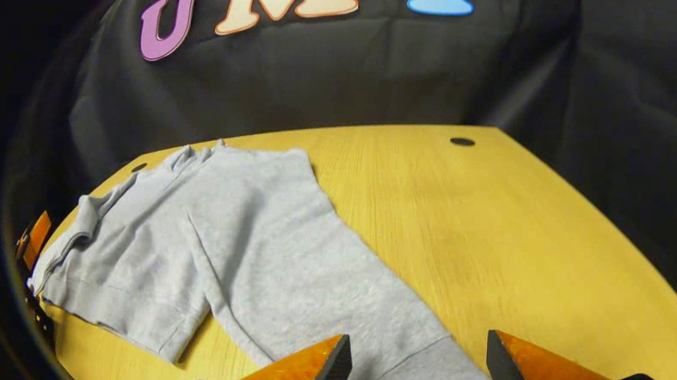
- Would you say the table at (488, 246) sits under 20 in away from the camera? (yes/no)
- Yes
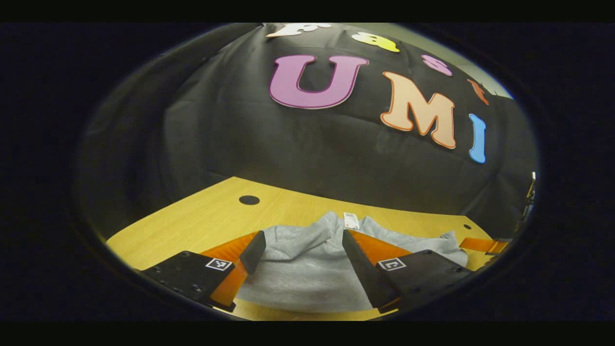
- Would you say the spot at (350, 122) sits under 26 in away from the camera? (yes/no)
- Yes
